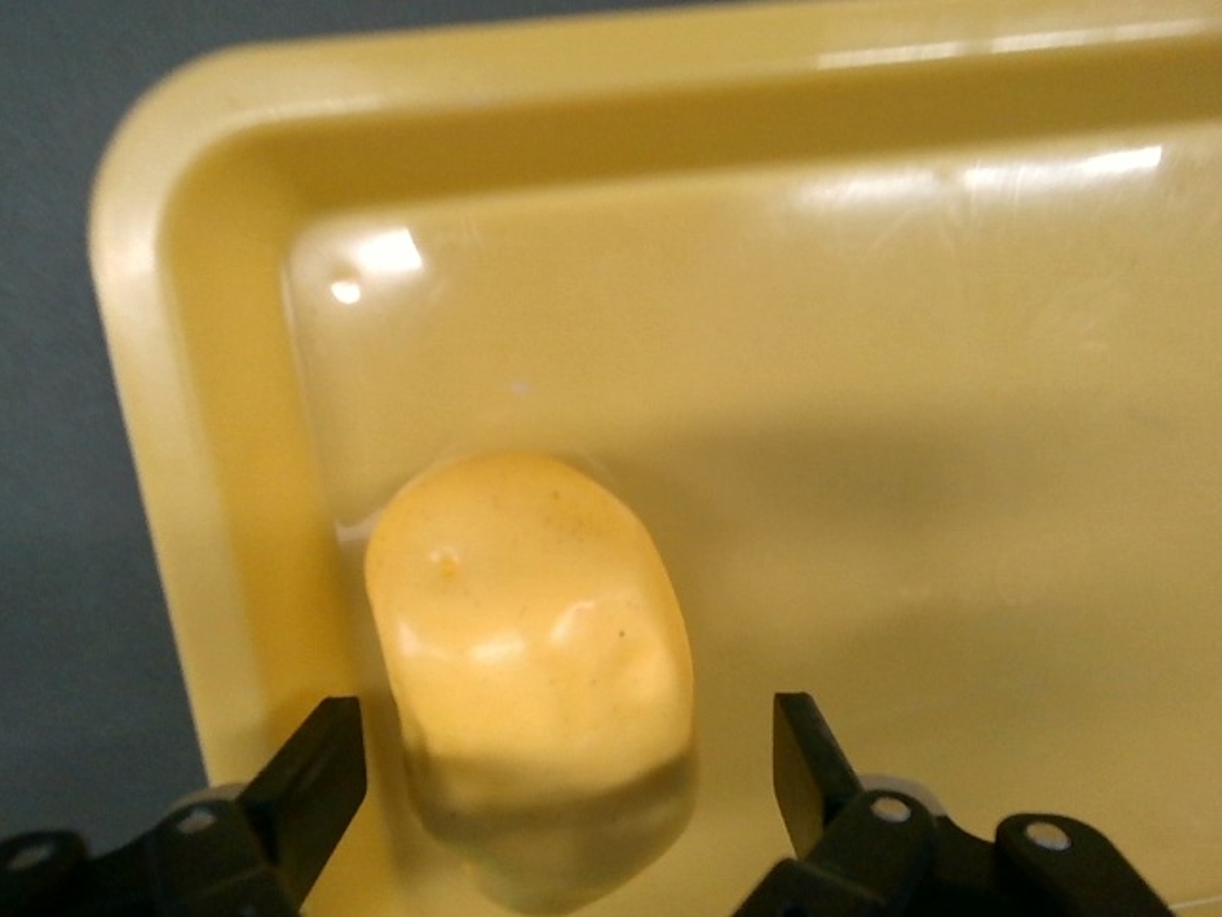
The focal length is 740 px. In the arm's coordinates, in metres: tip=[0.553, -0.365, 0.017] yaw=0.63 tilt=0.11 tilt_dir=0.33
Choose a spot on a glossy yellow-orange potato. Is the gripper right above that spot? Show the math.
Glossy yellow-orange potato: pixel (531, 635)
Going straight down, the gripper lands at: (570, 746)
Offset right in the picture ≈ -0.008 m
Offset up in the picture ≈ 0.037 m
Picture right, in the arm's axes = (cos(yaw), sin(yaw)) = (cos(0.63), sin(0.63)) = (0.808, 0.589)
Picture up, in the arm's axes = (-sin(yaw), cos(yaw)) = (-0.589, 0.808)
Move = offset right · picture right + offset up · picture up = -0.008 · (0.808, 0.589) + 0.037 · (-0.589, 0.808) = (-0.028, 0.025) m
Goal = tip + move = (0.553, -0.365) + (-0.028, 0.025) = (0.525, -0.340) m
Length of the move = √((-0.028)² + 0.025²) = 0.038 m
Lined up (within 0.02 m)? 0.038 ≥ 0.02, so no
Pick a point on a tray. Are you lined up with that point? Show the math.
Tray: pixel (850, 281)
Going straight down, the gripper lands at: (570, 746)
Offset right in the picture ≈ 0.071 m
Offset up in the picture ≈ 0.103 m
Picture right, in the arm's axes = (cos(yaw), sin(yaw)) = (cos(0.63), sin(0.63)) = (0.808, 0.589)
Picture up, in the arm's axes = (-sin(yaw), cos(yaw)) = (-0.589, 0.808)
Move = offset right · picture right + offset up · picture up = 0.071 · (0.808, 0.589) + 0.103 · (-0.589, 0.808) = (-0.003, 0.125) m
Goal = tip + move = (0.553, -0.365) + (-0.003, 0.125) = (0.550, -0.240) m
Length of the move = √((-0.003)² + 0.125²) = 0.125 m
Lined up (within 0.02 m)? 0.125 ≥ 0.02, so no
